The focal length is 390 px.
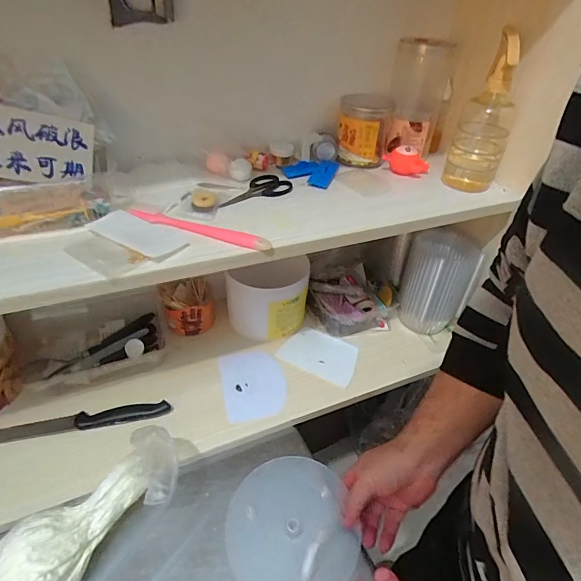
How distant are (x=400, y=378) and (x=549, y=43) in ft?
1.64

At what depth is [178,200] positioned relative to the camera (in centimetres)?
49.4

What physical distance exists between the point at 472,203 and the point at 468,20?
11.09 inches

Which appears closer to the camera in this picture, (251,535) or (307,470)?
(251,535)

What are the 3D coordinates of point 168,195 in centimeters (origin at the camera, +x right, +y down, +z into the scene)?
(-15.6, -12.2, 49.7)

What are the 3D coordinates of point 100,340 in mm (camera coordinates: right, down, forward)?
(-306, 81, 625)

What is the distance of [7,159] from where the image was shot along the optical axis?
42.7 centimetres

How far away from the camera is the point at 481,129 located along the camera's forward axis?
549mm

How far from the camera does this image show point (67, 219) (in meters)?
0.43

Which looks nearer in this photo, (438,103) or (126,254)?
(126,254)

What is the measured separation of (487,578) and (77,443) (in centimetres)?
48.1

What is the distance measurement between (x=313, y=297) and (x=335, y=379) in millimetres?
180

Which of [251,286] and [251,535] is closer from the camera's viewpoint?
[251,535]

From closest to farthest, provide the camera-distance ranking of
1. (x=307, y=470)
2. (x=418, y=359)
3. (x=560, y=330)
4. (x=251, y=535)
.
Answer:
1. (x=560, y=330)
2. (x=251, y=535)
3. (x=307, y=470)
4. (x=418, y=359)

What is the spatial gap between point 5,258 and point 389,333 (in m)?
0.58

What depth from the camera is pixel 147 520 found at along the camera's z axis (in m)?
0.46

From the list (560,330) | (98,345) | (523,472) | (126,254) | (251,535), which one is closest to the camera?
(560,330)

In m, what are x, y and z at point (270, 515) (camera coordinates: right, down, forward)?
(-0.023, 0.263, 0.452)

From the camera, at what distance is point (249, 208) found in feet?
1.64

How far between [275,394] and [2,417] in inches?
14.79

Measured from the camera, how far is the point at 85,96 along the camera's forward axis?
0.46 m

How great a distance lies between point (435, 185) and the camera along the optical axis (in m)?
0.59

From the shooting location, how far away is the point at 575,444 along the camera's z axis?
0.21 m
